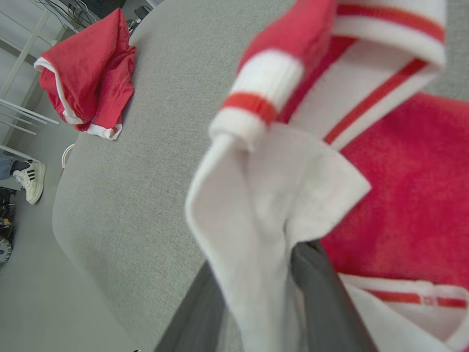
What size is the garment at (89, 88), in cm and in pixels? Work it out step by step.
Actual size ≈ 12.1 cm
Endpoints: (55, 109), (133, 63)
Apparent size = √((133 − 55)² + (109 − 63)²) = 91 px
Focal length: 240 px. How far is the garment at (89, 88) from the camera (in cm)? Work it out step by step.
Distance from the camera = focal length × actual size ÷ apparent size = 240 × 12.1 ÷ 91 = 31.9 cm
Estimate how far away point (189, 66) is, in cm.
28.8
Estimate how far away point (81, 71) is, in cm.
29.5
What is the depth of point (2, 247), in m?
1.368
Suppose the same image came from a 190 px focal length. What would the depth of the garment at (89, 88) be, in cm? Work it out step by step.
Distance from the camera = focal length × actual size ÷ apparent size = 190 × 12.1 ÷ 91 = 25.3 cm
